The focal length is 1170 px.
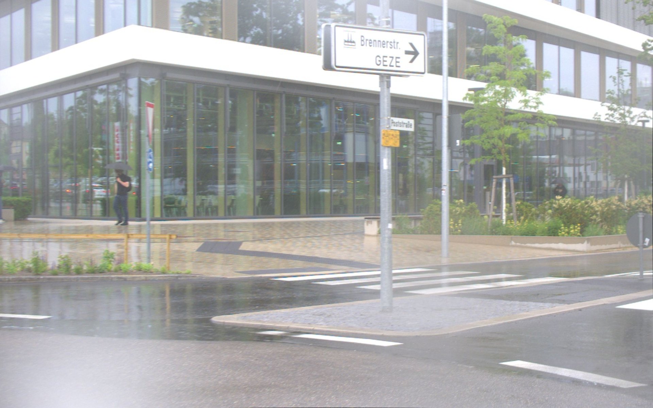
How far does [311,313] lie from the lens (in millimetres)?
14468

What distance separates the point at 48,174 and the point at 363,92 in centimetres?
1312

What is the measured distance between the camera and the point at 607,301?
53.1ft

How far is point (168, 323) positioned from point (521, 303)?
701 cm

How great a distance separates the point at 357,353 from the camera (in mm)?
10962

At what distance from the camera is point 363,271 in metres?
21.6

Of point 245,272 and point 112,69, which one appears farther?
point 112,69

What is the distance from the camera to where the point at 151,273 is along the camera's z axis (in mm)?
19686

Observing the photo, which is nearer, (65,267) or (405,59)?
(405,59)

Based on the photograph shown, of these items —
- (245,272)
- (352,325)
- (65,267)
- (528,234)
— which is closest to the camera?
(352,325)

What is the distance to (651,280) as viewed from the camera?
64.0 ft

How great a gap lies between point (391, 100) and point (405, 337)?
3733 cm

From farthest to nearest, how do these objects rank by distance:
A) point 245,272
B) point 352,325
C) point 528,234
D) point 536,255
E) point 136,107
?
1. point 136,107
2. point 528,234
3. point 536,255
4. point 245,272
5. point 352,325

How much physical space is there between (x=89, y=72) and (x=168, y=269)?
73.3 feet

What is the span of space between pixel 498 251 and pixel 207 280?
12.0m

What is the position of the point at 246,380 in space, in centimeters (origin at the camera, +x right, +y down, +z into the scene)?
(-62, 143, 929)

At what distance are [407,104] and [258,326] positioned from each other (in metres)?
37.1

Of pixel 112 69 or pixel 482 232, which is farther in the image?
pixel 112 69

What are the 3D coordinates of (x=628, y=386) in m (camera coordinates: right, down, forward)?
(2.38, 1.45, 9.13)

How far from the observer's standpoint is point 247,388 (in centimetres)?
889

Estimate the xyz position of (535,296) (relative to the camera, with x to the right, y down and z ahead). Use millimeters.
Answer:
(3056, 1390, 16885)

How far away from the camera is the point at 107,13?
4050 cm

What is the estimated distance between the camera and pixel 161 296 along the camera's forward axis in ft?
65.7
